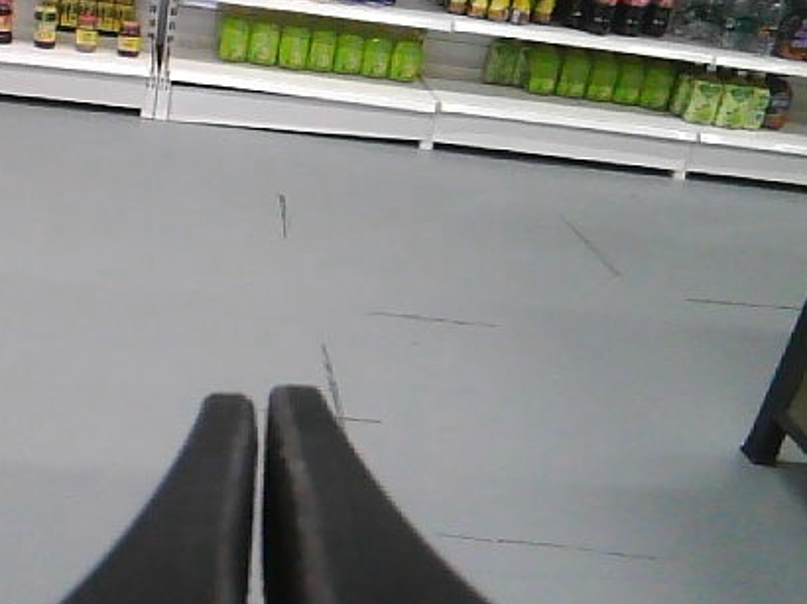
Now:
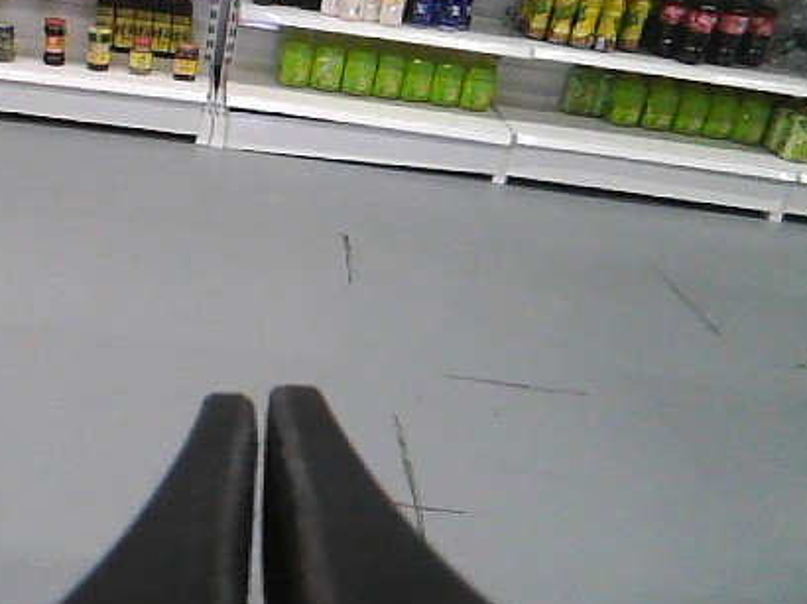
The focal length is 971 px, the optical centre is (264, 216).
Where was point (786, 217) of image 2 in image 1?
[688, 175]
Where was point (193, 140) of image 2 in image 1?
[138, 113]
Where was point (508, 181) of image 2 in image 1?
[435, 147]
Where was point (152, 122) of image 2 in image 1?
[98, 97]
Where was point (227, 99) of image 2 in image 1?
[169, 73]
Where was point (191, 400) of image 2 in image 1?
[138, 336]
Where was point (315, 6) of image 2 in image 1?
out of view
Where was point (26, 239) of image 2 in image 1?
out of view
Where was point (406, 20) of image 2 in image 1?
out of view
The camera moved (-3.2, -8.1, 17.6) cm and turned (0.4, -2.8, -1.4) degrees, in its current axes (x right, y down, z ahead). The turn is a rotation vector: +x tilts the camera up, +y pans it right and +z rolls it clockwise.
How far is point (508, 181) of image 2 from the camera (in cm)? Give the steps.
In image 1: (435, 147)
Lens distortion: small
Corrected for the turn = (435, 147) rotated by (-0.4, 2.8, 1.4) degrees = (486, 158)
Shift in y = 158 - 181 = -23 px
Pixels from centre = 158 - 216 = -58 px
Depth = (focal length · move down - pixels from centre · move ahead) / shift = (971 · (-8.1) - (-58) · 17.6) / (-23) = (-7865.1 - (-1020.8)) / (-23) = -6844.3 / (-23) = 297.6 cm
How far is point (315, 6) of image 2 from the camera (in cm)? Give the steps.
In image 1: out of view, so can't triangulate
Depth ≈ 291.1 cm
